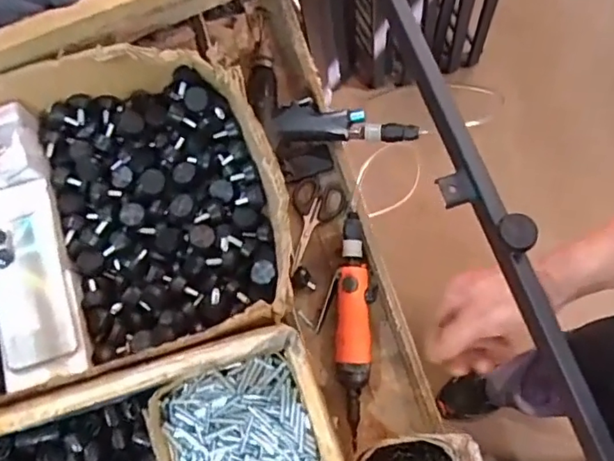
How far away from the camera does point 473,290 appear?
0.555 m

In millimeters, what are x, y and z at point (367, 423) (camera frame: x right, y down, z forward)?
(72, 232, 666)

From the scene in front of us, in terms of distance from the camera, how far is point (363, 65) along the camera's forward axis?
157.7 centimetres

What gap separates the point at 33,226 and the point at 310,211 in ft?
1.091

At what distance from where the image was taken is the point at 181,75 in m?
0.628

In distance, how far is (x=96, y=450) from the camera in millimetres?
581

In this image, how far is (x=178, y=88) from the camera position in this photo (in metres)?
0.630

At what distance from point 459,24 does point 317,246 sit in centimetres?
94.5

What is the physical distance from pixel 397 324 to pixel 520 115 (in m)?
1.402

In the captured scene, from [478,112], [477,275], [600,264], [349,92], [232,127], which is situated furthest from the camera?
[478,112]

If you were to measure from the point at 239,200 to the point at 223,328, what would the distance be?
15.7cm

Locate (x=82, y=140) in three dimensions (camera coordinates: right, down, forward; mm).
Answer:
(-263, -106, 649)

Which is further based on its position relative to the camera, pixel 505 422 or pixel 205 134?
pixel 505 422

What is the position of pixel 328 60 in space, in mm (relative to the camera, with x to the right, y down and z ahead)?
(54, -416, 1353)

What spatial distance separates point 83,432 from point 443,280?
0.847 meters

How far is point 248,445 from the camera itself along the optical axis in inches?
22.05

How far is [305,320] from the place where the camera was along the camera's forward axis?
27.59 inches

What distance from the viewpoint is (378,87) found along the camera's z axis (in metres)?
1.566

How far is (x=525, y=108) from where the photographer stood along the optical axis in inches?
71.63

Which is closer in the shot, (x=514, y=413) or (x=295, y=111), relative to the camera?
(x=295, y=111)

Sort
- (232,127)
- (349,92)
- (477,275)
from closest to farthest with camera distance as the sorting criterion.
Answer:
(477,275)
(232,127)
(349,92)

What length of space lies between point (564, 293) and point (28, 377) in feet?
1.744

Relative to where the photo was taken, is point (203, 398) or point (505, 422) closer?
point (203, 398)
